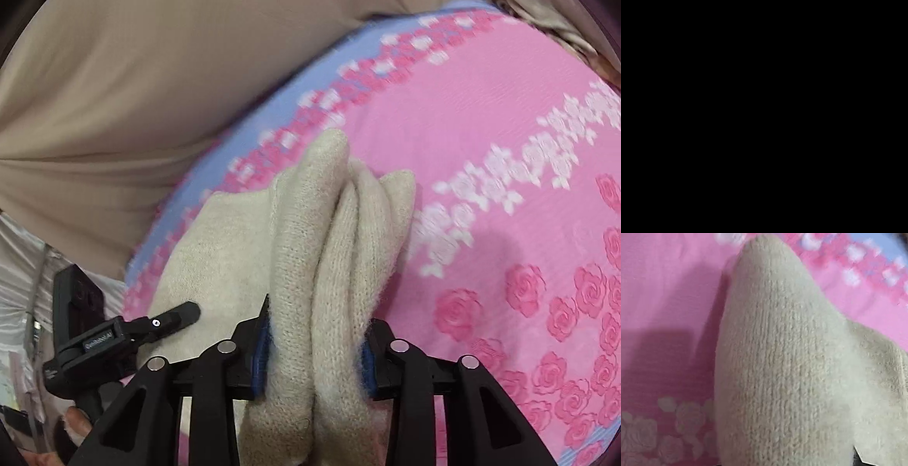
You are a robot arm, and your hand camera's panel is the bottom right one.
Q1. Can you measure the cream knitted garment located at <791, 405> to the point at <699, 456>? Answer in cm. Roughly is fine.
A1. 12

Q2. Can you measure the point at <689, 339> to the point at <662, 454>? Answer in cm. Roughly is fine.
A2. 10

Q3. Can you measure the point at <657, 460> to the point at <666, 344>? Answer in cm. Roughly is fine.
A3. 9

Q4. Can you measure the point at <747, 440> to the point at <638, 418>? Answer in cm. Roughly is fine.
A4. 12

